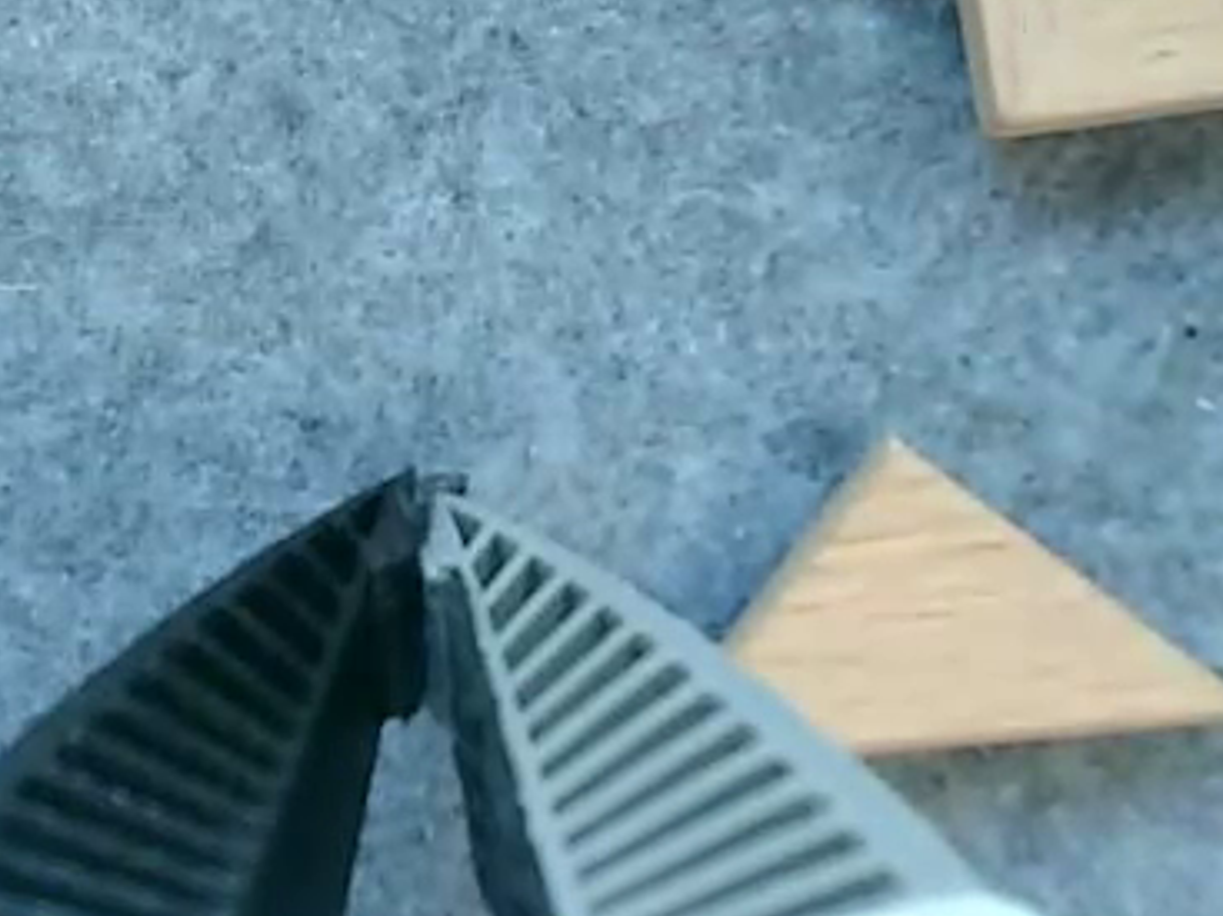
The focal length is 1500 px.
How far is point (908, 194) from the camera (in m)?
0.124
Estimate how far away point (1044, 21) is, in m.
0.116
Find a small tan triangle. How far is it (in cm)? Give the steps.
Position in the image: (914, 624)
Edge pixels: (937, 748), (1072, 566)
Apparent size = √((1072 − 937)² + (748 − 566)²) = 227 px
Physical size ≈ 1.7 cm
Distance = focal length × physical size ÷ apparent size = 1500 × 1.7 ÷ 227 = 11.2 cm
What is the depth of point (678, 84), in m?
0.127
